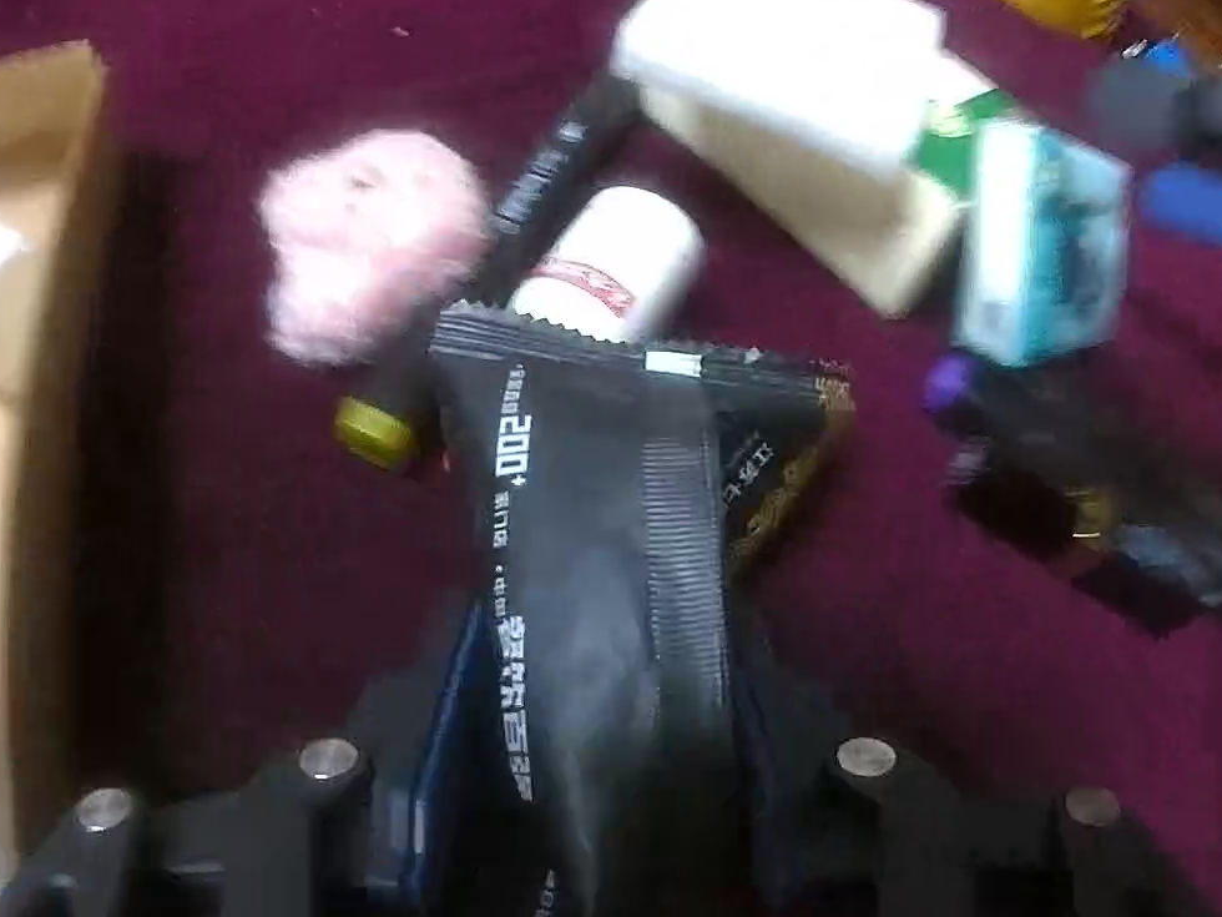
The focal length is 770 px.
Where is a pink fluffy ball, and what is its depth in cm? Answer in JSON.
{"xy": [363, 243], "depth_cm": 14.5}
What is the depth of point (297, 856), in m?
0.061
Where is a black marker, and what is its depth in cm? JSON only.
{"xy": [531, 194], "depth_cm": 17.7}
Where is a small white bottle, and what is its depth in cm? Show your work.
Position in the image: (612, 262)
Opposite edges: (562, 236), (673, 312)
Size in the image = √((673 − 562)² + (312 − 236)²) = 135 px
Real size ≈ 2.8 cm
Distance from the camera = focal length × real size / size in the image = 770 × 2.8 / 135 = 16.0 cm
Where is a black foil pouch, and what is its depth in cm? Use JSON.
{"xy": [600, 518], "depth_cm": 10.4}
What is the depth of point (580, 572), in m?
0.100
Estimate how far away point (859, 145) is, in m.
0.156
